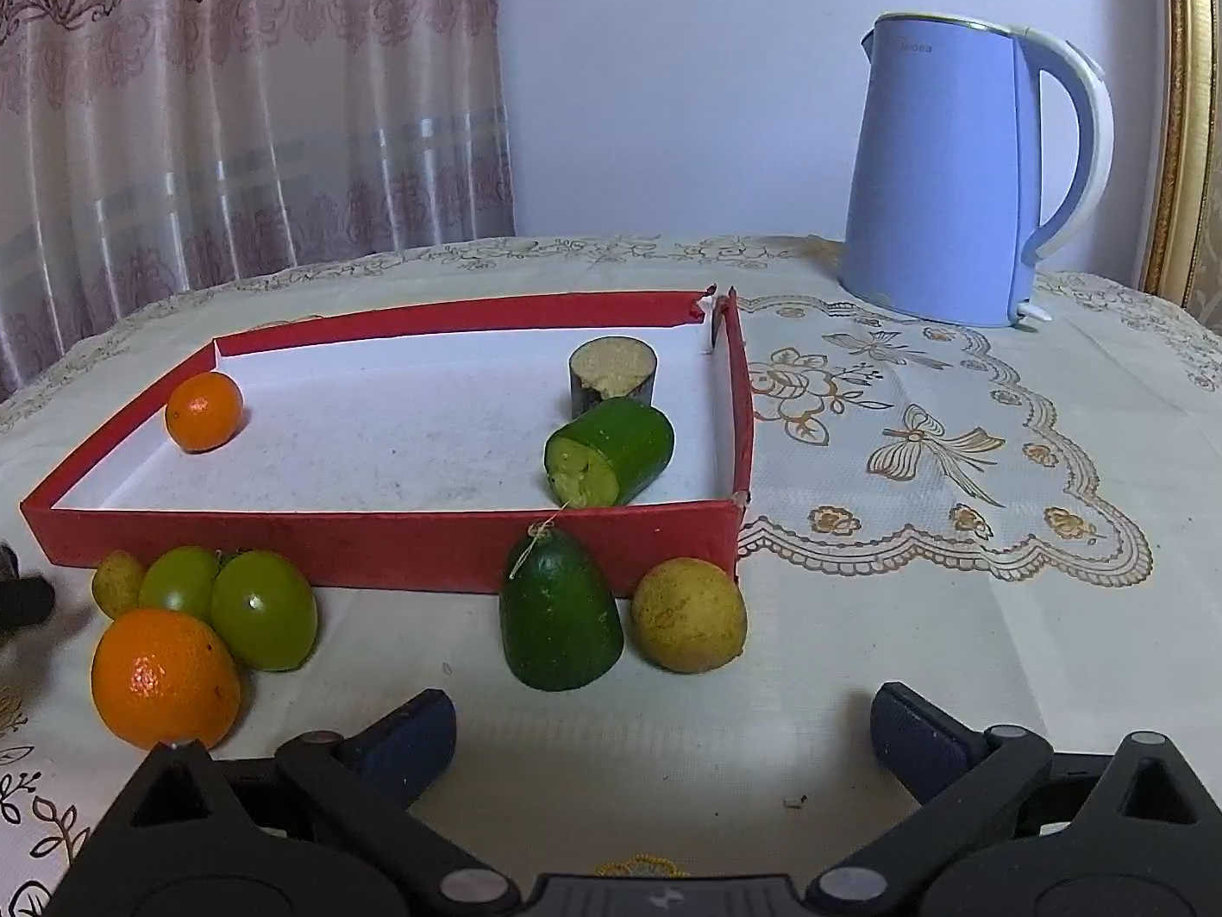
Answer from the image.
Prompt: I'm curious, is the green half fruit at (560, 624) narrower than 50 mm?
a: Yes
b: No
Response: a

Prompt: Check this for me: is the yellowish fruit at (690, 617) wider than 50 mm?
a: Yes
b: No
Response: b

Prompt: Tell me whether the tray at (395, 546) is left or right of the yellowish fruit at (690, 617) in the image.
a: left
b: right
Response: a

